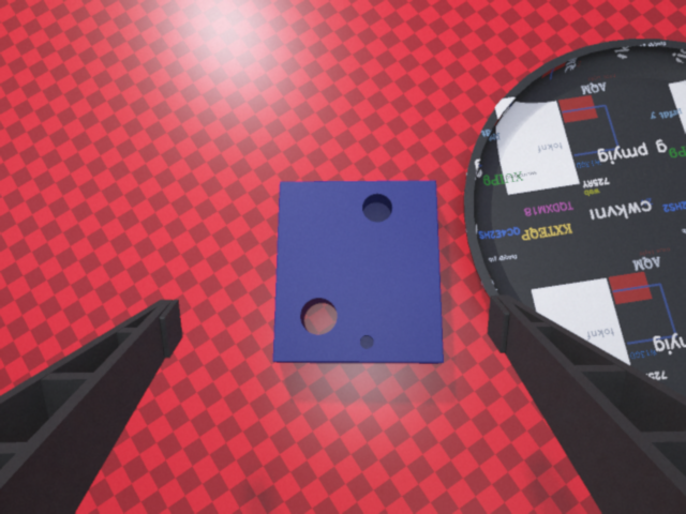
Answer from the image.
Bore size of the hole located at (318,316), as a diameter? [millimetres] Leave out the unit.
15

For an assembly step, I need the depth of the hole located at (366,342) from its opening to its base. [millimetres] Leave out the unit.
4

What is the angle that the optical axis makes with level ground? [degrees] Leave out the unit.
76

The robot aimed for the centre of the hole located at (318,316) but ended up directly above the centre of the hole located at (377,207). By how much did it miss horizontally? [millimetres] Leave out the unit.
51

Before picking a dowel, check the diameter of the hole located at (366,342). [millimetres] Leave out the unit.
5

